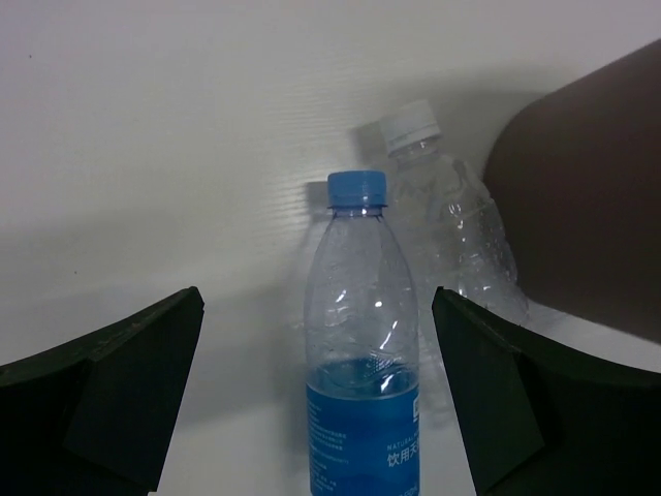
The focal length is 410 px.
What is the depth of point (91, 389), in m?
0.084
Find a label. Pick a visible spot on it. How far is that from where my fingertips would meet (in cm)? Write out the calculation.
Where the fingertips would meet: pixel (316, 299), depth ≈ 14.9 cm
Label: pixel (364, 439), depth ≈ 20.1 cm
Forward = object depth - fingertip depth = 20.1 - 14.9 = 5.2 cm
Right of the fingertips ≈ 2.2 cm
Down from the fingertips ≈ 7.7 cm
Straight-line distance = √(forward² + right² + down²) = √(5.2² + 2.2² + 7.7²) = 9.5 cm
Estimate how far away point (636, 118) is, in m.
0.161
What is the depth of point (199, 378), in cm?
23.7
